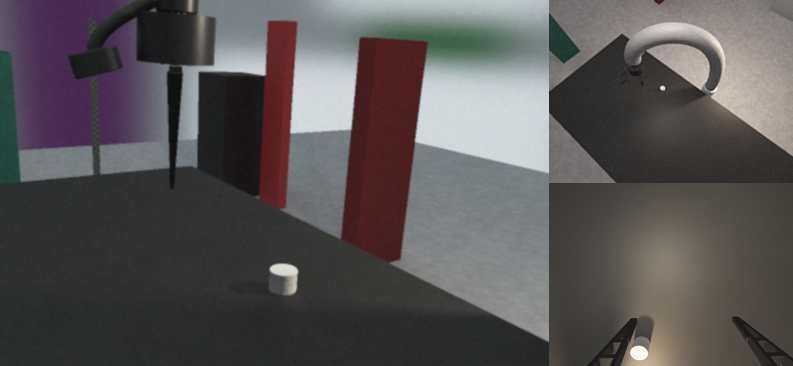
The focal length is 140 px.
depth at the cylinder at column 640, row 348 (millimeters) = 228
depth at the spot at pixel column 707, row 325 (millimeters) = 242
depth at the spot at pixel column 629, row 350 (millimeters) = 257
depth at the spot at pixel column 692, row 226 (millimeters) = 199
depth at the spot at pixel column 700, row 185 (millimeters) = 185
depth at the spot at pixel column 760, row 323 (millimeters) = 240
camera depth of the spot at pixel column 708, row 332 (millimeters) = 246
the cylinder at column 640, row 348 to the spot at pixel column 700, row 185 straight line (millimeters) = 257
